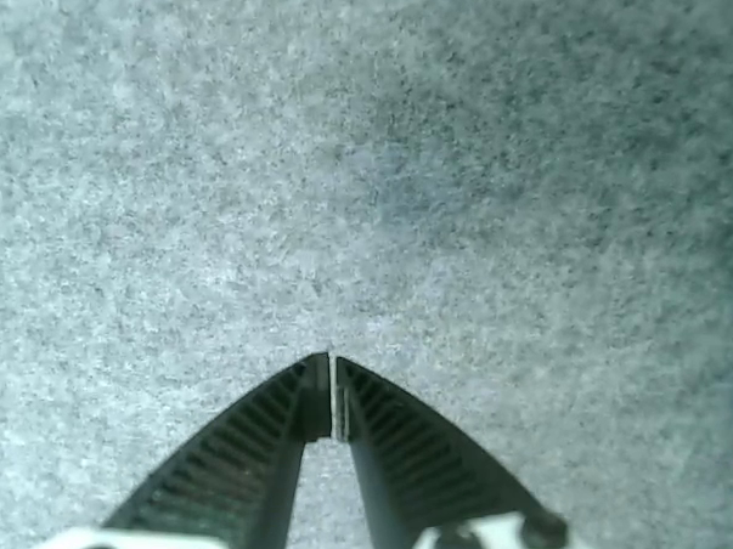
[request] For my depth test, please say which of the point at <345, 475> and the point at <146, 152> is the farther object. Tell me briefly.
[reply] The point at <345, 475>.
[request] Who's farther from the camera here, the point at <385, 122> or the point at <22, 457>? Answer in a sentence.
[reply] The point at <22, 457> is further.
[request] Camera-to-point at <293, 394> range? Tell me briefly.
[reply] 11.6 cm from the camera.
